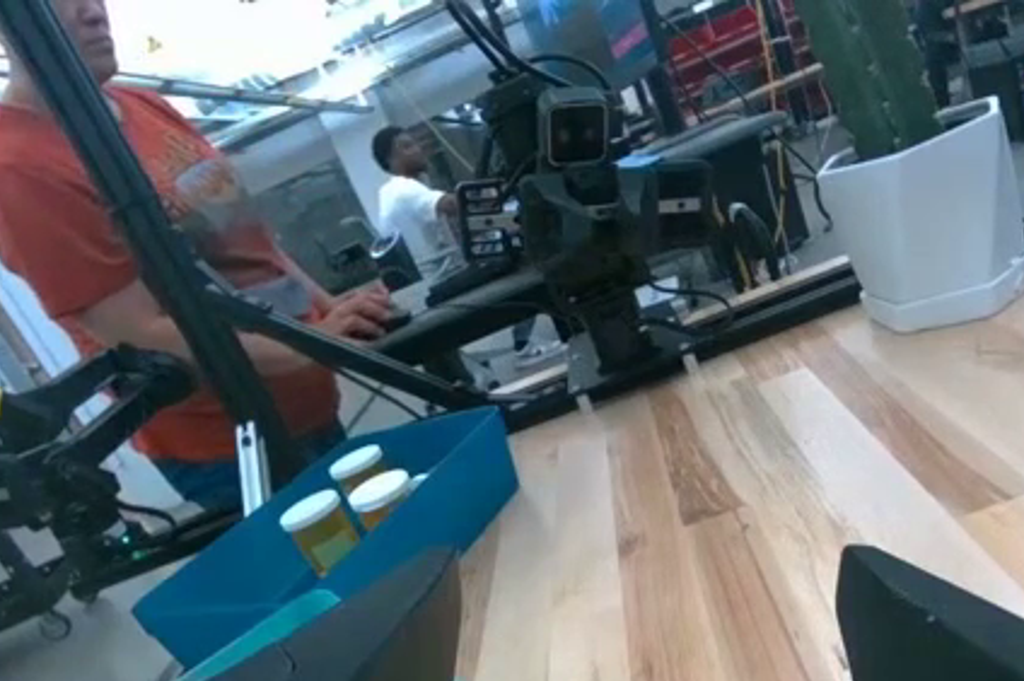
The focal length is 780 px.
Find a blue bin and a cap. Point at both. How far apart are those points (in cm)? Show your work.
Blue bin: at (249, 575), depth ≈ 61.8 cm
Cap: at (312, 508), depth ≈ 57.8 cm
Offset across the image ≈ 8.6 cm
Depth offset = 61.8 - 57.8 = 4.0 cm
Total distance = √(offset across the image² + depth offset²) = √(8.6² + 4.0²) = 9.5 cm
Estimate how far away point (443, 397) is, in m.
0.78
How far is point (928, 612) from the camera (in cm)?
8.0
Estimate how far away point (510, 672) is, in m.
0.42
